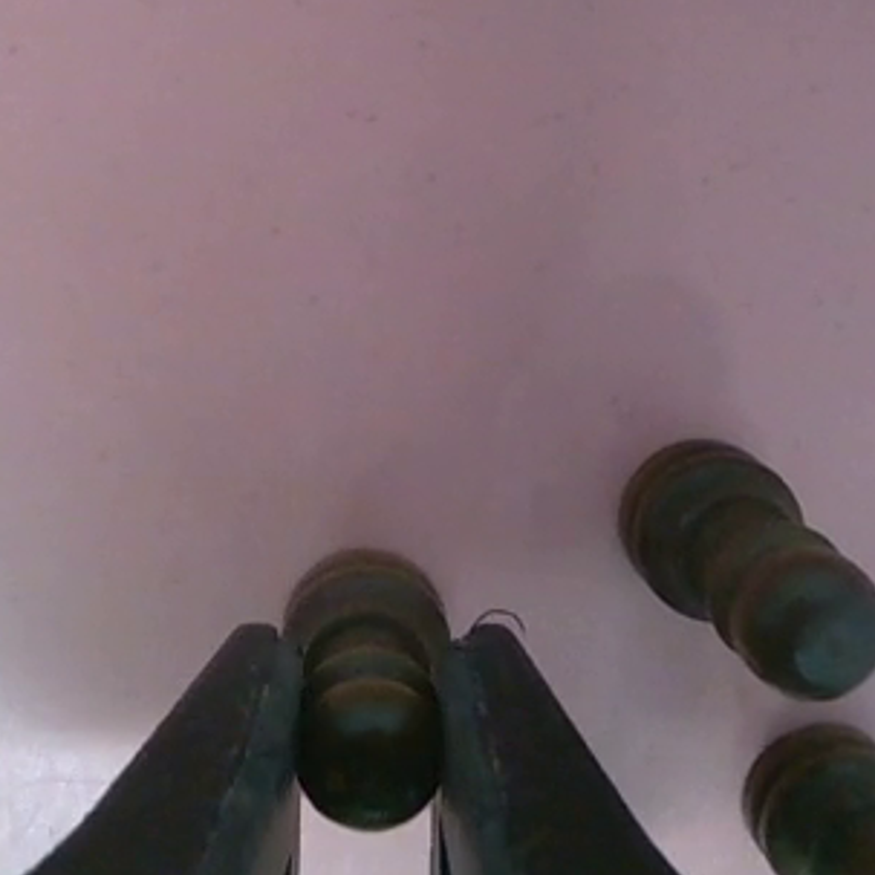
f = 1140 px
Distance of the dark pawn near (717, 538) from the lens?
The camera is 9.3 centimetres from the dark pawn near (717, 538).
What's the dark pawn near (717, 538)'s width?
1.1 centimetres or so.
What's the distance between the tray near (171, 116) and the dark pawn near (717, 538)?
It comes to 5.8 centimetres.
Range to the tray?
The camera is 9.9 centimetres from the tray.
